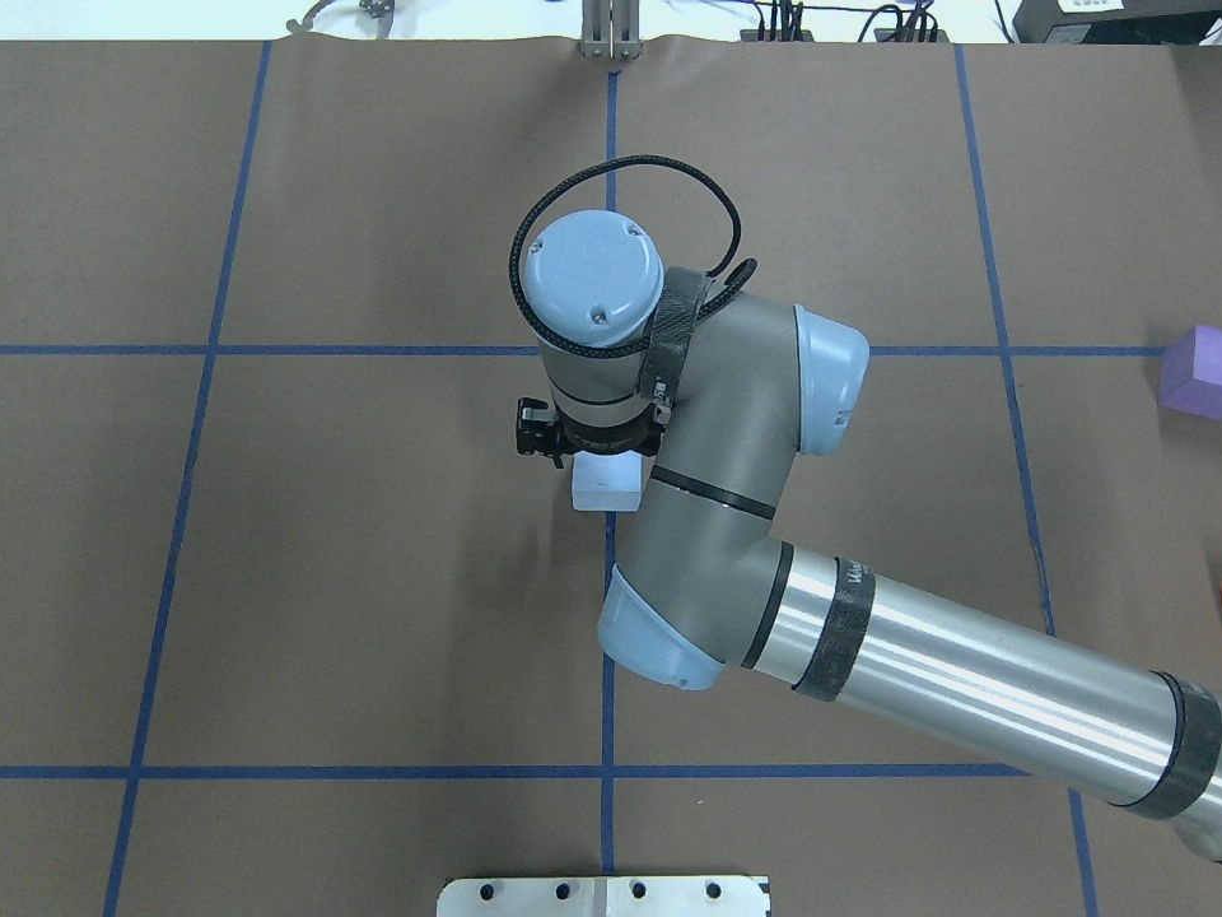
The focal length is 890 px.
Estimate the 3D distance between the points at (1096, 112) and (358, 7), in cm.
94.0
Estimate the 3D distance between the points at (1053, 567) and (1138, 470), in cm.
13.8
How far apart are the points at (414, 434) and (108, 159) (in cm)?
48.5
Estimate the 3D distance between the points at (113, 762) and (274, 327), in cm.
42.3
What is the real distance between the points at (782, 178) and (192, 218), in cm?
63.4
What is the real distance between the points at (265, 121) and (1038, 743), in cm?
96.7
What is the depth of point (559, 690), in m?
0.782
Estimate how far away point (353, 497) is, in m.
0.842
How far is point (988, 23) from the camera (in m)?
1.196
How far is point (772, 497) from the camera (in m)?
0.490
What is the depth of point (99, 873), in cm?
72.5
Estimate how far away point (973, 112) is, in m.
1.013
